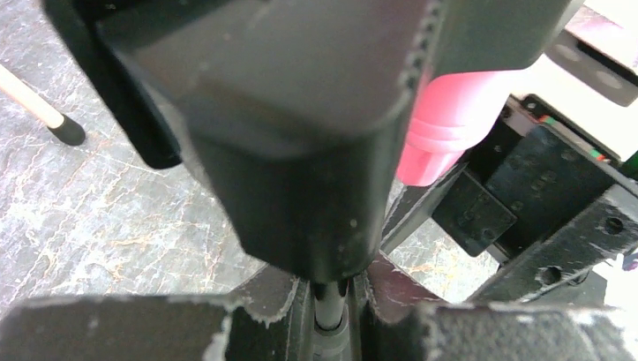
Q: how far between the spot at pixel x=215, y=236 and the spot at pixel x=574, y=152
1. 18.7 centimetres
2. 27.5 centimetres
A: 2
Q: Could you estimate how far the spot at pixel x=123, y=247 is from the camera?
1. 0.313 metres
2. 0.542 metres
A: 1
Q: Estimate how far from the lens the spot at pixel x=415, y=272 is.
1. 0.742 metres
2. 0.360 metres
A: 2
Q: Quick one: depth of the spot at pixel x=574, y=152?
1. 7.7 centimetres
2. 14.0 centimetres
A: 2
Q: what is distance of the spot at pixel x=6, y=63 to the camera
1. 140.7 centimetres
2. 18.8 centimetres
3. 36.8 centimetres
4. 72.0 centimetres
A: 3
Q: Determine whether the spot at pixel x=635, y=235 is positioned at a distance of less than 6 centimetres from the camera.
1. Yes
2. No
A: 2
